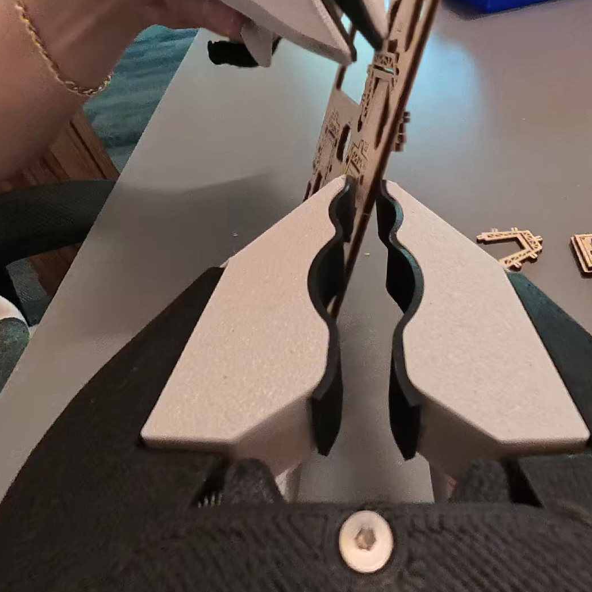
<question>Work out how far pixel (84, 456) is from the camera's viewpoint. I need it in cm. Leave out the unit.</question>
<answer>7</answer>
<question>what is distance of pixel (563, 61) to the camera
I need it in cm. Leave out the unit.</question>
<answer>35</answer>
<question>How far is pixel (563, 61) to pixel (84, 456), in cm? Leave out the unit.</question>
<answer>45</answer>
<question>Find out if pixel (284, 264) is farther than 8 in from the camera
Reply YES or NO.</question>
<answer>NO</answer>
